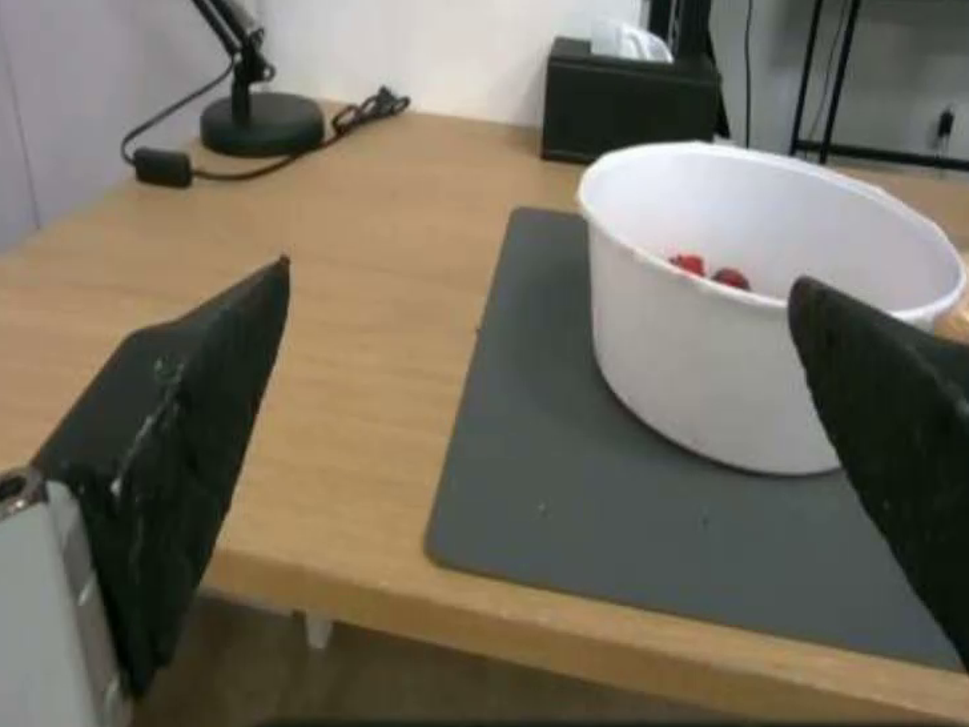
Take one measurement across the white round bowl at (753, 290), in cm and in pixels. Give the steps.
Real size ≈ 22.1 cm
Opposite edges: (699, 452), (797, 161)
Apparent size = √((797 - 699)² + (452 - 161)²) = 307 px
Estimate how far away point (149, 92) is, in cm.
97.3
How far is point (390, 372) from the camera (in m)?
0.460
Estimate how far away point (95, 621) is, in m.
0.072
